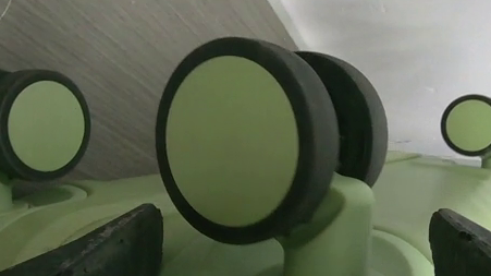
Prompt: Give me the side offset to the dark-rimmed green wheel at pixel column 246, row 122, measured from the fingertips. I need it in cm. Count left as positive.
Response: +1.1

